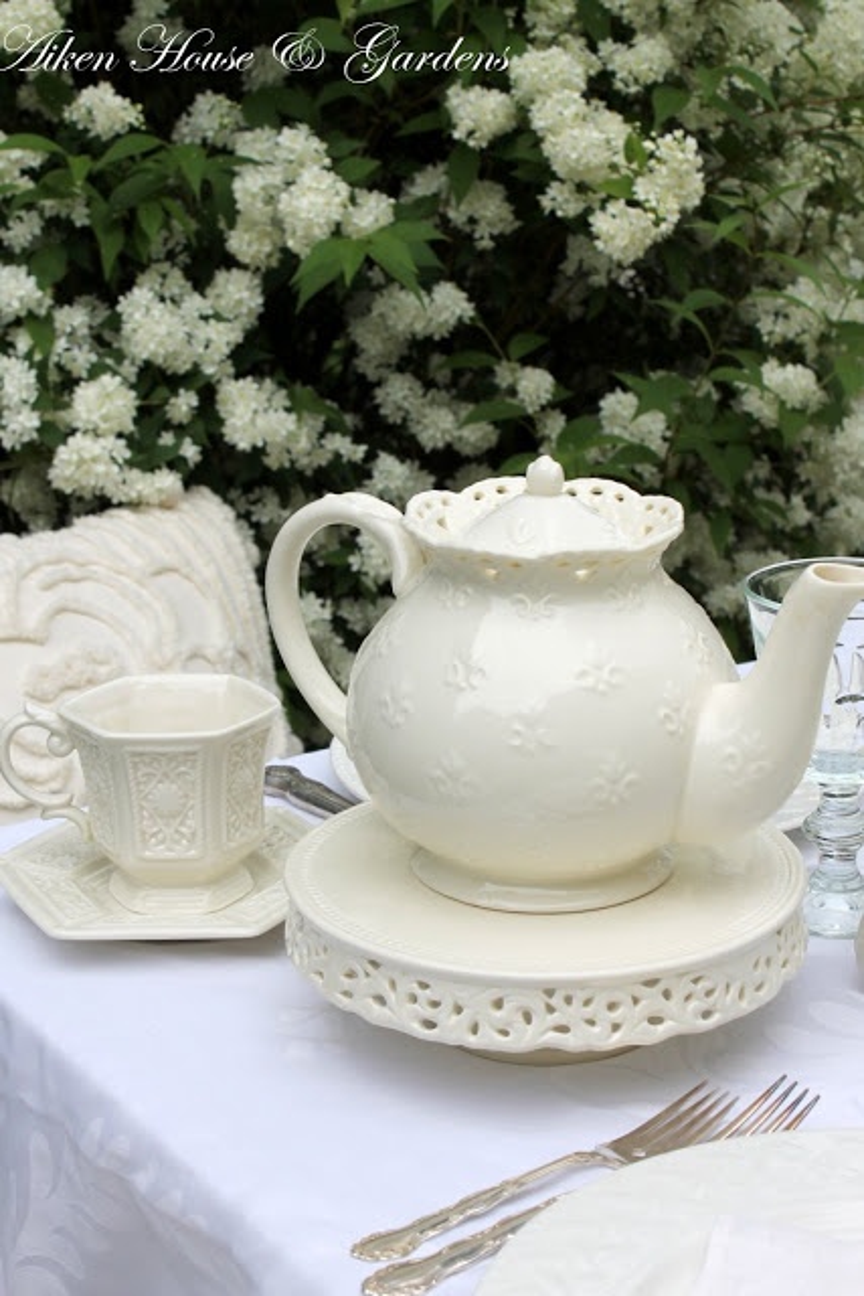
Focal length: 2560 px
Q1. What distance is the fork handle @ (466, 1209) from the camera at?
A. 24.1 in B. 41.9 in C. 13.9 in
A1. B

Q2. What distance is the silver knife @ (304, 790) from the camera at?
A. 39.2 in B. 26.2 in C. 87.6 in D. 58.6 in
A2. D

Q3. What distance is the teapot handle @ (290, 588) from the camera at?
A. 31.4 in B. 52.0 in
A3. B

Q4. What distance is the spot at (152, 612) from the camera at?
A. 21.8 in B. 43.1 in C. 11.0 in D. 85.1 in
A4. D

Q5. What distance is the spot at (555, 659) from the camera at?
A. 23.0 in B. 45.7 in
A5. B

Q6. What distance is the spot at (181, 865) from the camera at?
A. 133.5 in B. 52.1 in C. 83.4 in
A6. B

